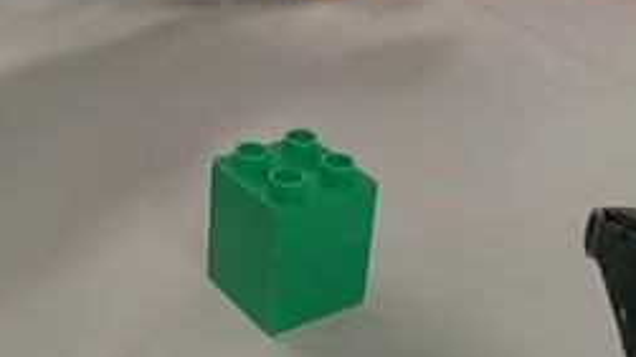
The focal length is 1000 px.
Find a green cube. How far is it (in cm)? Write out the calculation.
Position in the image: (295, 229)
Edges: (293, 130), (293, 327)
Apparent size = 327 − 130 = 197 px
Actual size ≈ 5.1 cm
Depth = focal length × actual size ÷ apparent size = 1000 × 5.1 ÷ 197 = 25.9 cm
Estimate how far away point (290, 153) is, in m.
0.26
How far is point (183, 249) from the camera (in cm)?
29.1
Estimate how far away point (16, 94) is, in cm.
37.8
